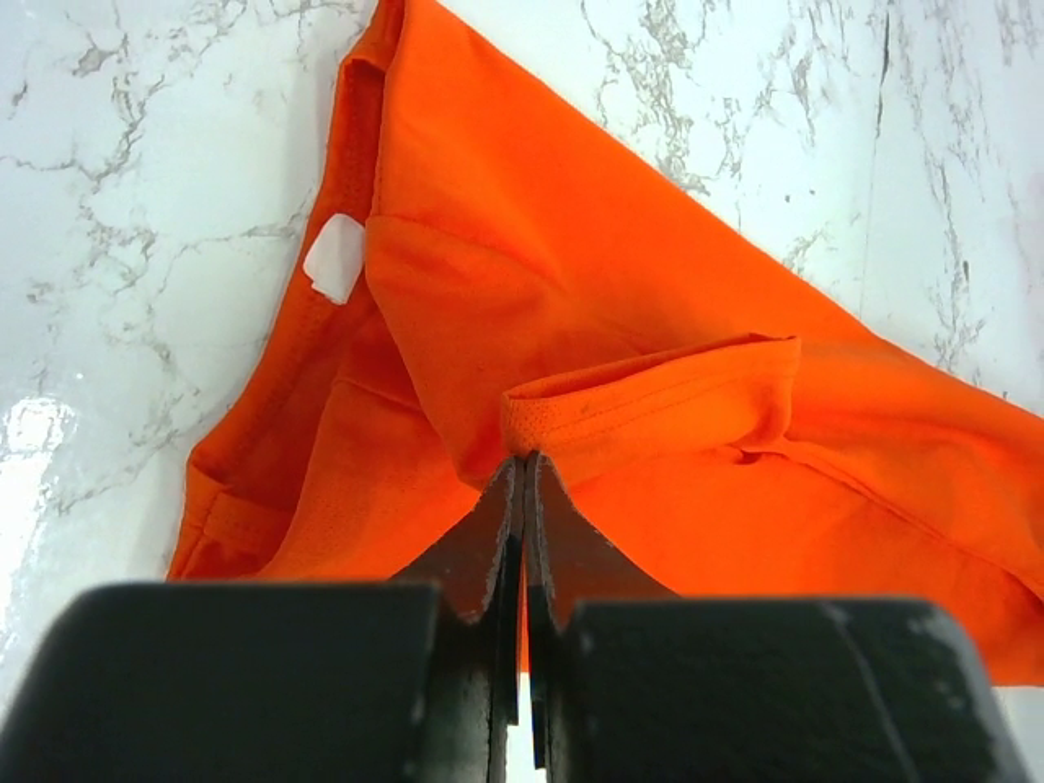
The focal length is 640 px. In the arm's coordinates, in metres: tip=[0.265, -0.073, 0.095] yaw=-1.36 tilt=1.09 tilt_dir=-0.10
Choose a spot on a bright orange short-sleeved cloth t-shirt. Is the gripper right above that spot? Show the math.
Bright orange short-sleeved cloth t-shirt: pixel (552, 302)
Going straight down, the gripper lands at: (413, 474)
Gap right in the picture ≈ 0.048 m
Gap up in the picture ≈ 0.063 m
Picture right, in the arm's axes = (cos(yaw), sin(yaw)) = (cos(-1.36), sin(-1.36)) = (0.209, -0.978)
Picture up, in the arm's axes = (-sin(yaw), cos(yaw)) = (0.978, 0.209)
Move = gap right × picture right + gap up × picture up = 0.048 × (0.209, -0.978) + 0.063 × (0.978, 0.209) = (0.072, -0.034) m
Target = tip + move = (0.265, -0.073) + (0.072, -0.034) = (0.337, -0.107) m
Length of the move = √(0.072² + (-0.034)²) = 0.080 m
Lined up (within 0.02 m)? 0.080 ≥ 0.02, so no
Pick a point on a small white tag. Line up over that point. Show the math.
Small white tag: pixel (335, 253)
Going straight down, the gripper lands at: (413, 474)
Gap right in the picture ≈ -0.029 m
Gap up in the picture ≈ 0.072 m
Picture right, in the arm's axes = (cos(yaw), sin(yaw)) = (cos(-1.36), sin(-1.36)) = (0.209, -0.978)
Picture up, in the arm's axes = (-sin(yaw), cos(yaw)) = (0.978, 0.209)
Move = gap right × picture right + gap up × picture up = -0.029 × (0.209, -0.978) + 0.072 × (0.978, 0.209) = (0.064, 0.043) m
Target = tip + move = (0.265, -0.073) + (0.064, 0.043) = (0.329, -0.030) m
Length of the move = √(0.064² + 0.043²) = 0.077 m
Already lined up (within 0.02 m)? 0.077 ≥ 0.02, so no
